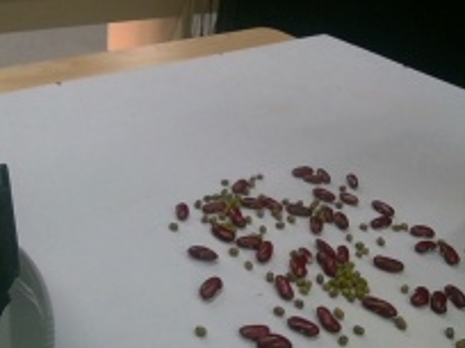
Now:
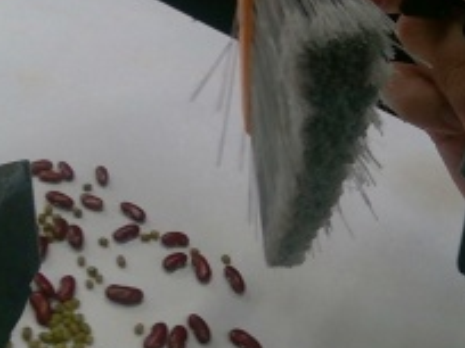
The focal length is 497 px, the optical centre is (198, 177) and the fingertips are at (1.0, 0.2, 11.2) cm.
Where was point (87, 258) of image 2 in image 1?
[353, 236]
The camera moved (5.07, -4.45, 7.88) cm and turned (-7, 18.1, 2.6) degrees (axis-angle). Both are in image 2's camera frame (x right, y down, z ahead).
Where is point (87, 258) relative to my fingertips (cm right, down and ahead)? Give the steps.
In image 1: (353, 236)
Lens distortion: small
Without the rotation = (353, 236) rotated by (7, -18.1, -2.6) degrees = (192, 170)
Parallax in x = 192 − 87 = 105 px
Pixels from centre = 192 − 198 = -6 px
Depth = (focal length × move right − pixels from centre × move ahead) ÷ parallax = (497 × 5.07 − (-6) × 7.88) ÷ 105 = (2519.79 − (-47.28)) ÷ 105 = 2567.07 ÷ 105 = 24.4 cm
Right of the camera = (x − centre x) × depth ÷ focal length = (87 − 198) × 24.4 ÷ 497 = -5.4 cm
Down from the camera = (y − centre y) × depth ÷ focal length = (258 − 177) × 24.4 ÷ 497 = 4.0 cm
Offset = (right, down, depth) − fingertips = (-5.4, 4.0, 24.4) − (1.0, 0.2, 11.2) = (-6.4, 3.8, 13.2) cm
Between the fingers? no
